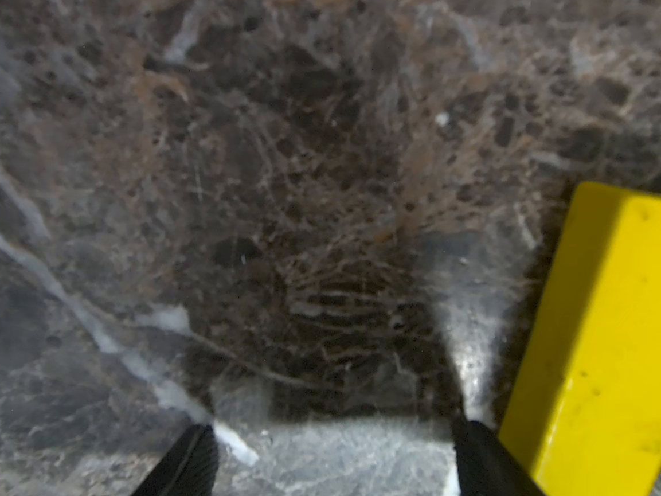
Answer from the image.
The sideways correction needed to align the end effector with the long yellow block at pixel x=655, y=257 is 60 millimeters right.
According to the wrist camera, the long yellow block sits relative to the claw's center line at 50 millimeters up.
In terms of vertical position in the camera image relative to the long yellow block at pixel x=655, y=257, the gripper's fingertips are further down.
